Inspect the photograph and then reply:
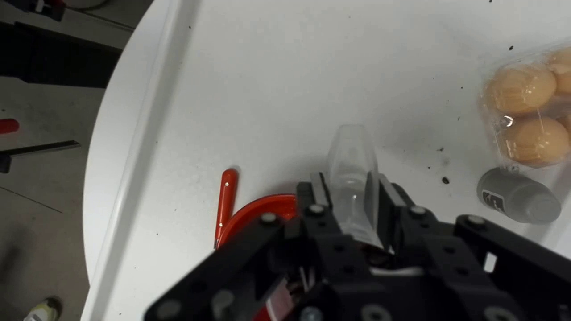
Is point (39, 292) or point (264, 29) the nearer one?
point (264, 29)

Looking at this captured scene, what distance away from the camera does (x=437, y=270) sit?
0.298ft

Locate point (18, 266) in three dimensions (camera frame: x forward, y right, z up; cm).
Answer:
(147.8, -120.6, -47.9)

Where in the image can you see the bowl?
[252,211]

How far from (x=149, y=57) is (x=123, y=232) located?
21.1 centimetres

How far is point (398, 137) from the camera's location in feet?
1.124

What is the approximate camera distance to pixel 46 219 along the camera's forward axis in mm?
1412

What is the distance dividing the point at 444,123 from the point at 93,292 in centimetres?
46.8

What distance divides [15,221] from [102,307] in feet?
4.522

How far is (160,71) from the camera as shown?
35.6 cm

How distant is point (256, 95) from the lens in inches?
14.23

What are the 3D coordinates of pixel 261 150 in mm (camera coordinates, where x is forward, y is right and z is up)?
(369, -28, 12)

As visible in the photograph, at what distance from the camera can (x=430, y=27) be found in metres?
0.326

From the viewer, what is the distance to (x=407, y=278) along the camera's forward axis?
3.80 inches

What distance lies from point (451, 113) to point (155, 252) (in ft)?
1.238

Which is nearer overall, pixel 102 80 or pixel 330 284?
pixel 330 284

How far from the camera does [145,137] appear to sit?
372mm

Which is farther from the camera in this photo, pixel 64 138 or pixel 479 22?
pixel 64 138
